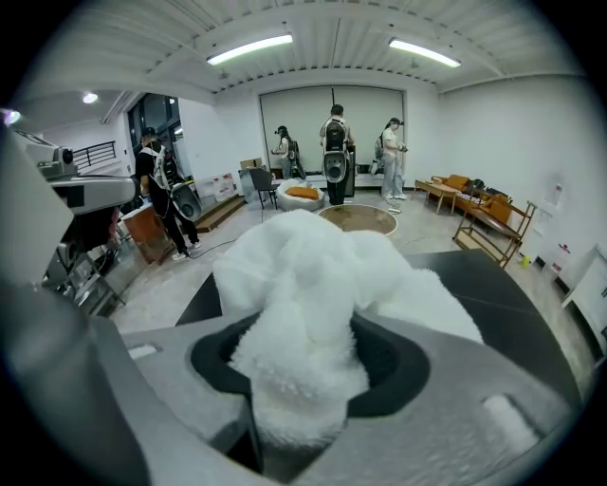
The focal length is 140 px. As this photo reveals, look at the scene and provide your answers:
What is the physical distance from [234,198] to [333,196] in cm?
250.7

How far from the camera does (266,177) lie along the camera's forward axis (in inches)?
88.33

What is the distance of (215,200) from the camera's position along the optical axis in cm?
308.6

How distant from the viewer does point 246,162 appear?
3.19 metres

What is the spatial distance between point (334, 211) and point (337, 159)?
3.878 ft

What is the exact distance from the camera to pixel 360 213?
4.180 feet

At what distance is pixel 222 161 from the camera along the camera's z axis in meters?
3.23

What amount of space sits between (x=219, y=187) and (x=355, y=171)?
119.99 inches

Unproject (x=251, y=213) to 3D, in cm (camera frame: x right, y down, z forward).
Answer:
(-107.8, -50.4, 266.6)

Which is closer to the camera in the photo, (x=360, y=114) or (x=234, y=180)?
(x=360, y=114)

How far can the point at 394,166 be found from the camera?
232.2cm

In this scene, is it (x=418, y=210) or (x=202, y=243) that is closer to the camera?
(x=202, y=243)

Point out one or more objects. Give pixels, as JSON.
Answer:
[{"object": "towel", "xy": [308, 285]}]

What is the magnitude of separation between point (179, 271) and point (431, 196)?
480.9cm

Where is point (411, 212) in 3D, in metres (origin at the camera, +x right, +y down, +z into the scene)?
(1.762, -0.457, 2.119)

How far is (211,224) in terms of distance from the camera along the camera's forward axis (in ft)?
7.17

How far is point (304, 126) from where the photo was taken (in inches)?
114.83

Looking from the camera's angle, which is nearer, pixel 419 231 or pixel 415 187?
pixel 419 231
